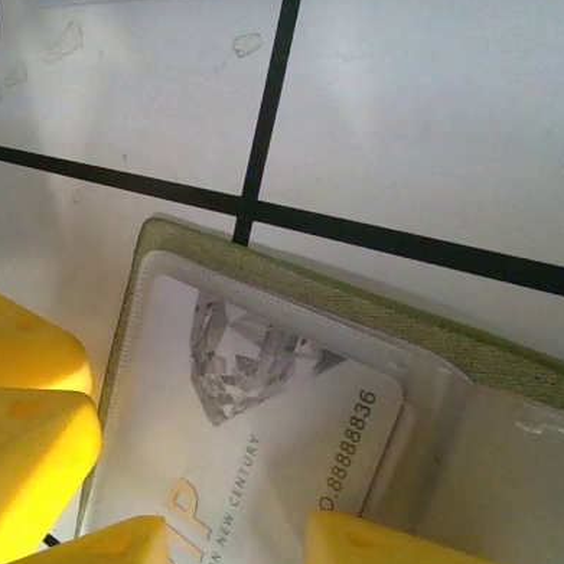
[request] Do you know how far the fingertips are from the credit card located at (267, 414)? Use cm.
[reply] 2.3 cm
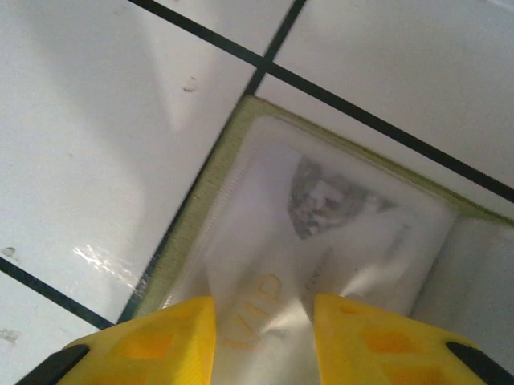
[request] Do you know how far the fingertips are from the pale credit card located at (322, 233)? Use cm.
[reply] 2.9 cm
